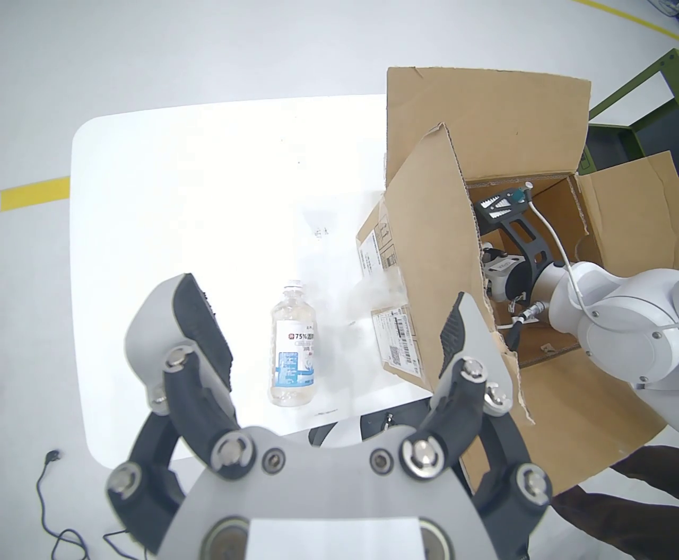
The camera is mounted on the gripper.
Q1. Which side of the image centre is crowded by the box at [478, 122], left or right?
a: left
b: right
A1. b: right

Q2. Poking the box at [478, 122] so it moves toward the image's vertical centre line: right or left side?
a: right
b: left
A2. a: right

